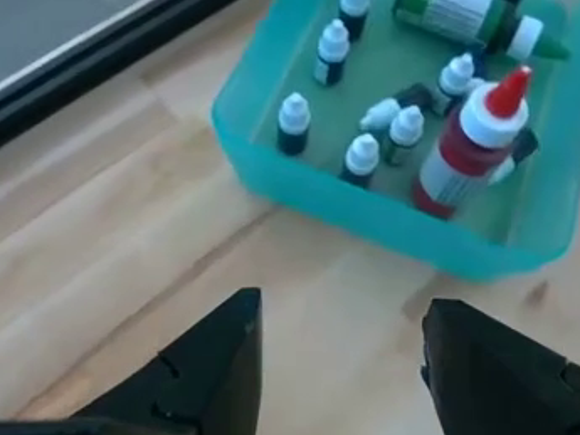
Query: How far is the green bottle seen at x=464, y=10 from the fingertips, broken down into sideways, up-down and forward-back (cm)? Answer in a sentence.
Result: The fingertips will meet the green bottle seen at x=464, y=10 after a gripper-frame move of 9.5 cm to the right, 6.3 cm up and 27.8 cm forward.
